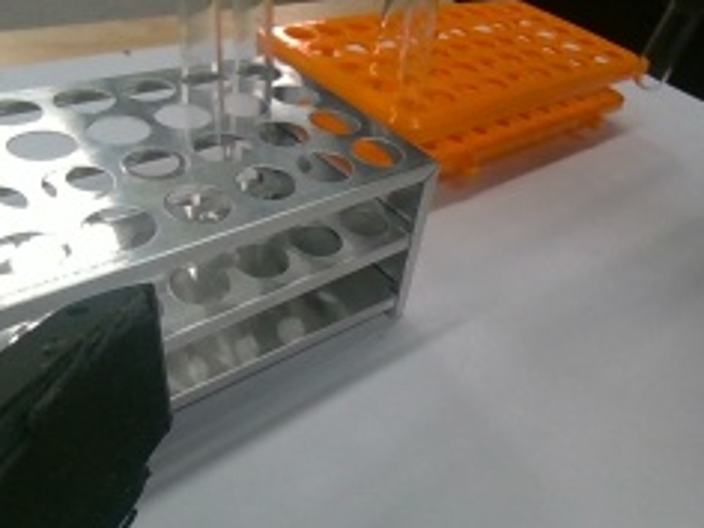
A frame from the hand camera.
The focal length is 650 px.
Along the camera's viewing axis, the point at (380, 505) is 203 mm out.
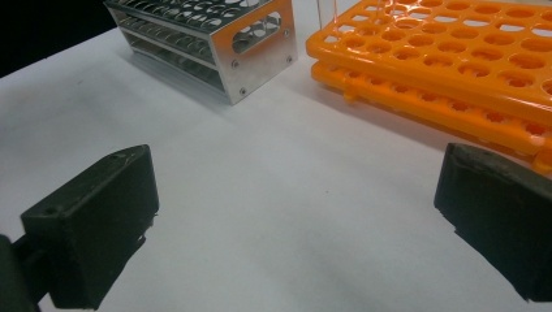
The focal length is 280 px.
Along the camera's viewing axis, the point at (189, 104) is 301 mm out.
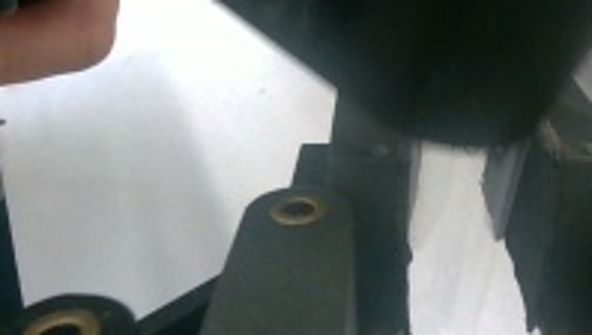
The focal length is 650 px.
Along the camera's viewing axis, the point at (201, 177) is 245 mm out.
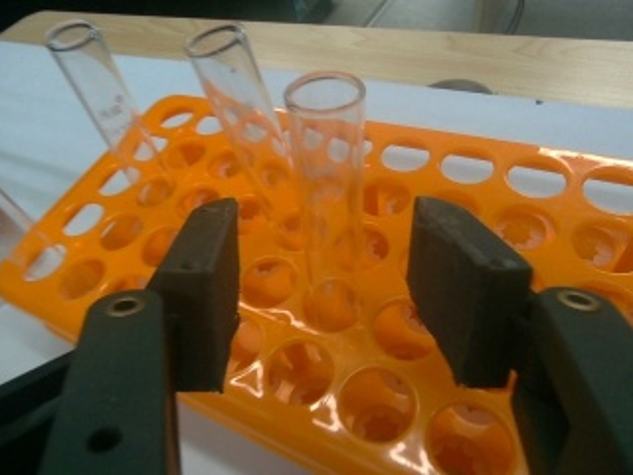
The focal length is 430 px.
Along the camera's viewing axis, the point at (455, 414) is 107 mm out.
